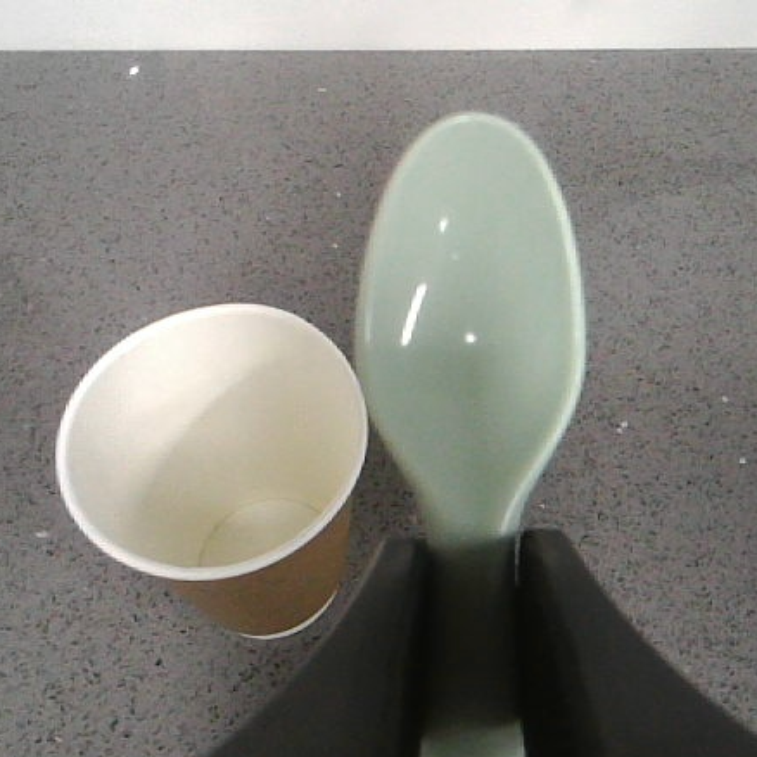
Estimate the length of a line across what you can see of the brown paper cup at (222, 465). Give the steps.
Actual size ≈ 8.5 cm
Edge pixels: (154, 576), (310, 323)
Apparent size = √((310 − 154)² + (576 − 323)²) = 297 px
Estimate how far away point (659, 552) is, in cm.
36.5
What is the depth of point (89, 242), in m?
0.44
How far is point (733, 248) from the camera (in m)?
0.45
